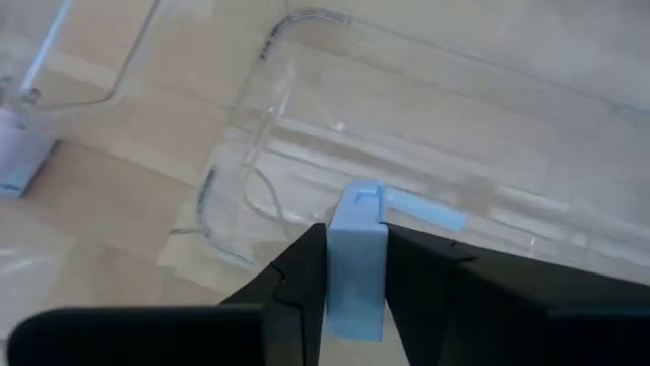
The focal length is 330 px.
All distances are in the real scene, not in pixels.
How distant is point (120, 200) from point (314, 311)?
5.94 inches

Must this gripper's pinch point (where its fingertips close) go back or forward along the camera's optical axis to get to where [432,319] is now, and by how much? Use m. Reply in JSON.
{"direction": "back", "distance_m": 0.045}

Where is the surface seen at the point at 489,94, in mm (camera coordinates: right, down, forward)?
(86, -46, 171)

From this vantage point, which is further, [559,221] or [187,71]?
[187,71]

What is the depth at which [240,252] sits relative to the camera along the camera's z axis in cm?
16.8

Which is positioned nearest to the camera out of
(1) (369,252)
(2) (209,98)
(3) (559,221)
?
(1) (369,252)

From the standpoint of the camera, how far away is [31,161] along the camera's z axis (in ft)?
0.573

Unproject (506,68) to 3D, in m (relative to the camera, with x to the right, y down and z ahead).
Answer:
(0.096, -0.060, 0.172)

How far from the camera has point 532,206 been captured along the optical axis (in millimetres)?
161

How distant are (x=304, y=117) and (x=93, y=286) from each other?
0.462 feet

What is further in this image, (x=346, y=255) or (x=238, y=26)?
(x=238, y=26)

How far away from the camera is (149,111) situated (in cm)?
18.3

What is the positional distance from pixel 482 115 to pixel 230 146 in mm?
133

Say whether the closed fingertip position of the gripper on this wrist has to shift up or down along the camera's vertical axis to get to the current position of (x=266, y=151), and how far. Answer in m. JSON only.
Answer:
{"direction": "up", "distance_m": 0.035}

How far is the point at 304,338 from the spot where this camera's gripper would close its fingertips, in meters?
0.052

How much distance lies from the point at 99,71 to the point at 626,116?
0.285 meters

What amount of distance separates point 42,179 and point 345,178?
0.168 metres

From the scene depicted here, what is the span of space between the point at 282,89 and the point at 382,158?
0.214 ft

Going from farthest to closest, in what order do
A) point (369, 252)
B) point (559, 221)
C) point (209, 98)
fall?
point (209, 98)
point (559, 221)
point (369, 252)

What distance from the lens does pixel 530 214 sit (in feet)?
0.528

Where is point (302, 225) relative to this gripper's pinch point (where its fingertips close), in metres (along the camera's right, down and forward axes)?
(-0.021, 0.003, 0.059)

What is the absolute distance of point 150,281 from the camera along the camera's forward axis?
169 millimetres

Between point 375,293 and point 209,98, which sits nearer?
point 375,293

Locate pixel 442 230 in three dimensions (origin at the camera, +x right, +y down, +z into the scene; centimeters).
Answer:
(5.9, 2.3, 16.3)

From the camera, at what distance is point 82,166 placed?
0.181 metres

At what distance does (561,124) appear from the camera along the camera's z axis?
0.546 ft

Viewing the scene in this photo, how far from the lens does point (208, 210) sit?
17.2cm
